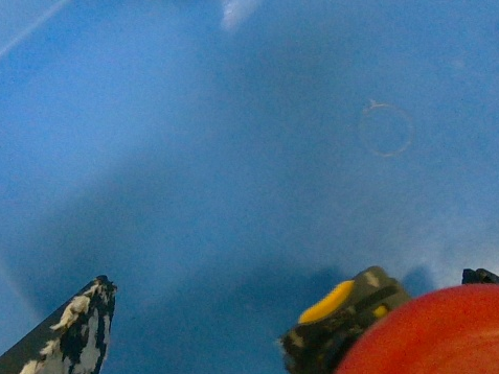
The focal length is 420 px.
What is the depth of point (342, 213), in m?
0.117
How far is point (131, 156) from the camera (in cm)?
12.5
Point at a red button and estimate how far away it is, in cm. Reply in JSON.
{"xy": [473, 358], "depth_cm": 6.2}
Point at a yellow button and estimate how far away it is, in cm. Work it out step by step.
Location: (341, 293)
Edge pixels: (303, 323), (353, 284)
Size in the image = √((353 - 303)² + (323 - 284)²) = 63 px
Real size ≈ 1.3 cm
Depth = focal length × real size / size in the image = 420 × 1.3 / 63 = 8.7 cm
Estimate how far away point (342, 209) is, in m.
0.117
